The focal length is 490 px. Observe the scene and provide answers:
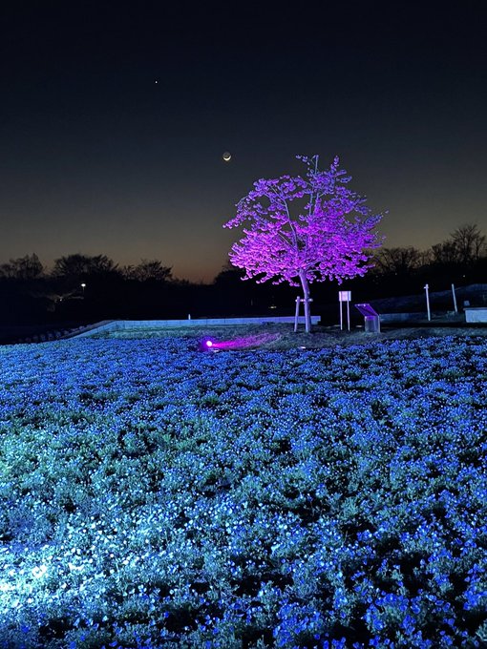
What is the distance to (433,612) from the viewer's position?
177 inches

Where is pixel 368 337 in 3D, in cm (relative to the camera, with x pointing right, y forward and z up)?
(567, 2231, -59)

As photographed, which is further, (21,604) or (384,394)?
(384,394)

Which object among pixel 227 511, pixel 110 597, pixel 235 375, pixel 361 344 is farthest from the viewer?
pixel 361 344

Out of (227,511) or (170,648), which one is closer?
(170,648)

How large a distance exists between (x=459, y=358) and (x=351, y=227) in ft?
39.9

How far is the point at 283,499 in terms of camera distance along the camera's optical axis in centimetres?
696

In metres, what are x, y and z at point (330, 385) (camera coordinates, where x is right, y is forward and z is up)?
(2.38, 13.33, -1.65)

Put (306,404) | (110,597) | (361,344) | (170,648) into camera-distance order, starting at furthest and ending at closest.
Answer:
(361,344) → (306,404) → (110,597) → (170,648)

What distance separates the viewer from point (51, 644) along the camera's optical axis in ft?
14.9

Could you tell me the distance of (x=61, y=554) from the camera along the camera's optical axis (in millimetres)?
6105

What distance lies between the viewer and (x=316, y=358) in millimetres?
18047

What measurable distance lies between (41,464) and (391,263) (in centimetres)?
7241

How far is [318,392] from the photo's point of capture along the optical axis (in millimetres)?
12633

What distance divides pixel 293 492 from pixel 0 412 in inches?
341

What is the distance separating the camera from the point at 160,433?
10.0 meters

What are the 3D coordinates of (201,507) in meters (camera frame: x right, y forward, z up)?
(-0.60, 6.91, -2.58)

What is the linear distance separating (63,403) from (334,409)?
723 centimetres

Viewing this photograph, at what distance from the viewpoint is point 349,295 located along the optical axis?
23.8m

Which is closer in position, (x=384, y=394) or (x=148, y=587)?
(x=148, y=587)

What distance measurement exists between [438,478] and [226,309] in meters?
52.3

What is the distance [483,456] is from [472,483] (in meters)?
1.09

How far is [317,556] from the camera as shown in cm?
554
